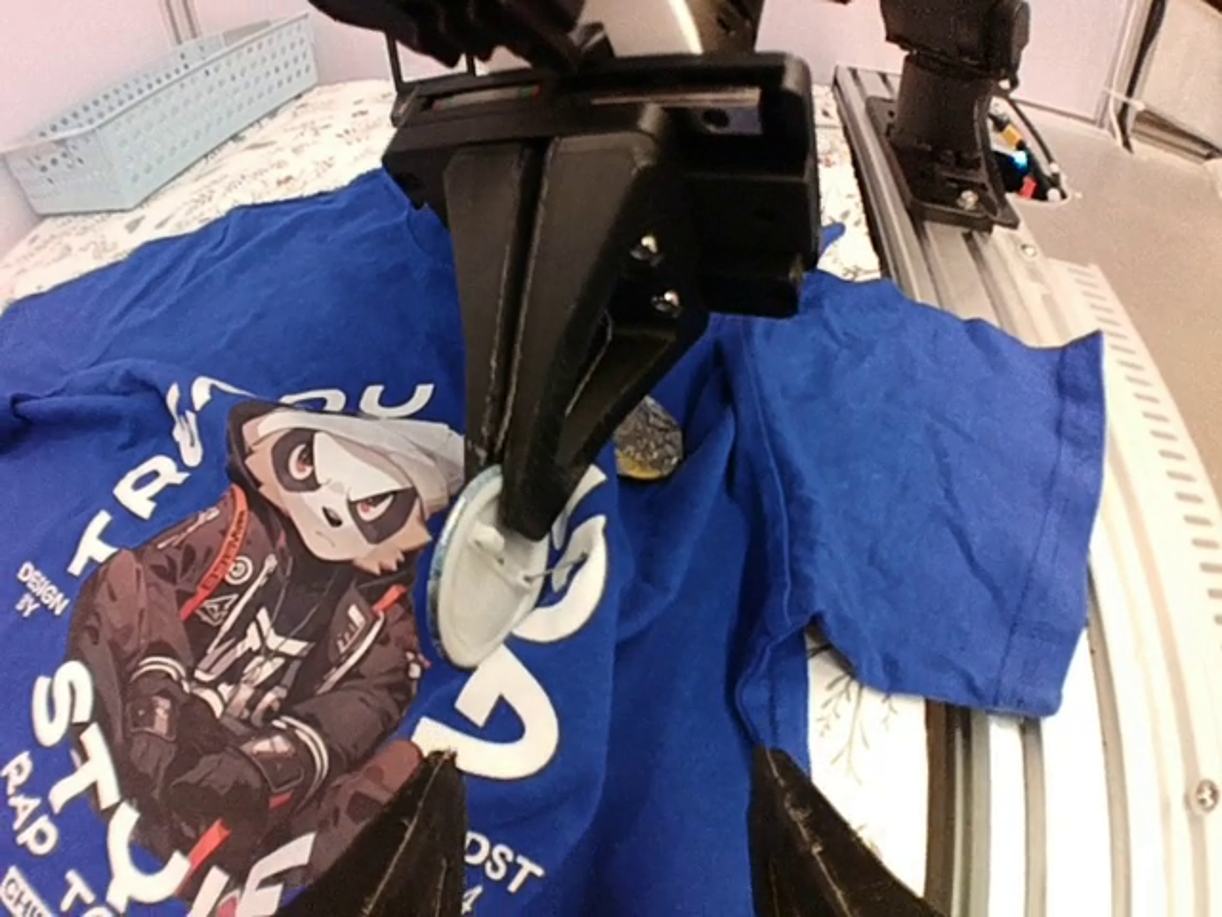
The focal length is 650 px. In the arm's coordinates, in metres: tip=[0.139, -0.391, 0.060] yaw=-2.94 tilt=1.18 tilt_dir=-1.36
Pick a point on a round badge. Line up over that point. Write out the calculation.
Round badge: pixel (485, 574)
Spot straight below the gripper: (616, 829)
Error right in the image ~ -0.024 m
Error up in the image ~ 0.041 m
Image right, in the arm's axes = (cos(yaw), sin(yaw)) = (cos(-2.94), sin(-2.94)) = (-0.980, -0.200)
Image up, in the arm's axes = (-sin(yaw), cos(yaw)) = (0.200, -0.980)
Move = error right * image right + error up * image up = -0.024 * (-0.980, -0.200) + 0.041 * (0.200, -0.980) = (0.032, -0.035) m
New position = tip + move = (0.139, -0.391) + (0.032, -0.035) = (0.171, -0.426) m
Distance to move = sqrt(0.032**2 + (-0.035)**2) = 0.047 m
Lined up already (within 0.02 m)? 0.047 >= 0.02, so no
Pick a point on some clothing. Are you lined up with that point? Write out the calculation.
Clothing: pixel (167, 381)
Spot straight below the gripper: (616, 829)
Error right in the image ~ -0.175 m
Error up in the image ~ 0.141 m
Image right, in the arm's axes = (cos(yaw), sin(yaw)) = (cos(-2.94), sin(-2.94)) = (-0.980, -0.200)
Image up, in the arm's axes = (-sin(yaw), cos(yaw)) = (0.200, -0.980)
Move = error right * image right + error up * image up = -0.175 * (-0.980, -0.200) + 0.141 * (0.200, -0.980) = (0.200, -0.103) m
New position = tip + move = (0.139, -0.391) + (0.200, -0.103) = (0.339, -0.494) m
Distance to move = sqrt(0.200**2 + (-0.103)**2) = 0.225 m
Lined up (within 0.02 m)? 0.225 >= 0.02, so no
